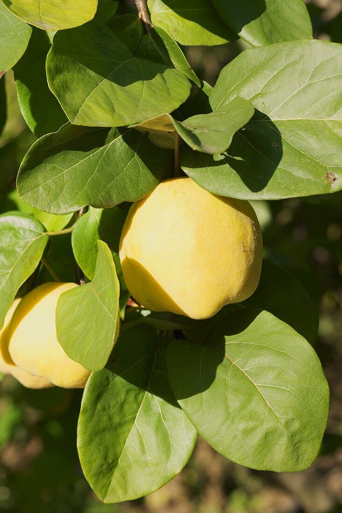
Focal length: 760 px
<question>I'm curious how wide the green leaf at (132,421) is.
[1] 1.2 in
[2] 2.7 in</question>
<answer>2</answer>
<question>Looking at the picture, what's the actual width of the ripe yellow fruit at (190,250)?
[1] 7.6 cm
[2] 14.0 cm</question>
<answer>1</answer>
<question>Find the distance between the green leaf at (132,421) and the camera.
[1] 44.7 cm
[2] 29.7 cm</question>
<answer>1</answer>
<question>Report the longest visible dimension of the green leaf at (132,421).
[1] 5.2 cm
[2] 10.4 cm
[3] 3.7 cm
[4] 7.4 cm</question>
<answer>2</answer>
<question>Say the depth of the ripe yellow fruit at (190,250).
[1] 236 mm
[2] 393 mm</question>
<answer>2</answer>
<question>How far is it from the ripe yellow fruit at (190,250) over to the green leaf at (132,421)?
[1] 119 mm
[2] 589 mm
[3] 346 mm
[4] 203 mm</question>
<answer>1</answer>
